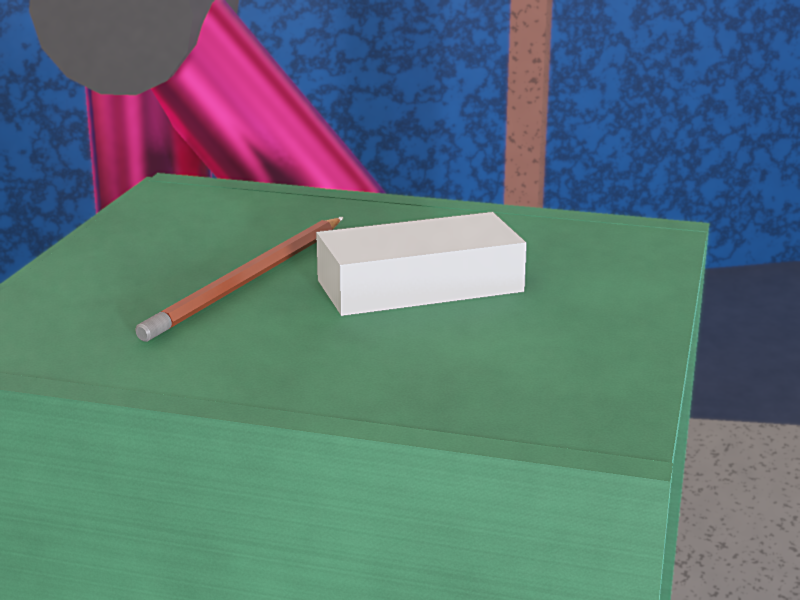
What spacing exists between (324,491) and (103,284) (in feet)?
0.529

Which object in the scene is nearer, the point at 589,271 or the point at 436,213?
the point at 589,271

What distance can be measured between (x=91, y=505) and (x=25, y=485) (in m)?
0.026

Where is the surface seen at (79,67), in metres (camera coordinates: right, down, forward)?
(-0.186, -0.135, 0.763)

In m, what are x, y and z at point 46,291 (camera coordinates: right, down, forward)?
(-0.146, -0.004, 0.544)

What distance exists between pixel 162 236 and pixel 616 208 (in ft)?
12.173

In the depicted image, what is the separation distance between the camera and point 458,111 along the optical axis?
3975 mm

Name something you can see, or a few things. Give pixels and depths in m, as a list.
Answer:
- block (420,262): 0.523 m

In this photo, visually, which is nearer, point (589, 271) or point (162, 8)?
point (589, 271)

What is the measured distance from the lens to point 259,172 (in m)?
0.777

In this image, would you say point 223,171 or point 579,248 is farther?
point 223,171

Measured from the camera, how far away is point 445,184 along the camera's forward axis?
406.3 centimetres

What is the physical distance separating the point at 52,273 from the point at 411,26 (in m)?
3.377

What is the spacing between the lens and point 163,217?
0.623m

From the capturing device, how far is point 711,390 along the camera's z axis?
11.761 ft

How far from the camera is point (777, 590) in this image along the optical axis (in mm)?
1268

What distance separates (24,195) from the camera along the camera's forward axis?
12.517 ft

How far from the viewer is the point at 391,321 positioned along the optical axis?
51.7cm
